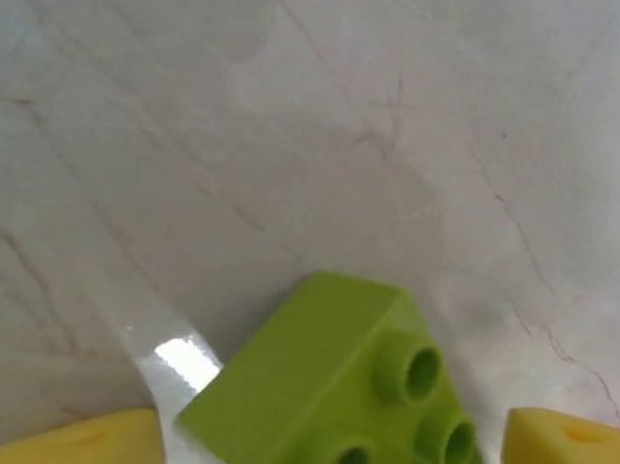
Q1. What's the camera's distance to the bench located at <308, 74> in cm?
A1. 7.3 cm

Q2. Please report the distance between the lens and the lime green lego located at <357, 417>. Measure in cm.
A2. 7.0 cm

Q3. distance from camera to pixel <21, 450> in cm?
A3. 7.5 cm

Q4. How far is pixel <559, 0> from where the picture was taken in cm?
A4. 7.7 cm

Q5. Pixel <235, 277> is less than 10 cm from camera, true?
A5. yes

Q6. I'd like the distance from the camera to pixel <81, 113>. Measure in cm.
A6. 6.9 cm

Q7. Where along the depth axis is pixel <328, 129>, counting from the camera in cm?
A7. 7.7 cm

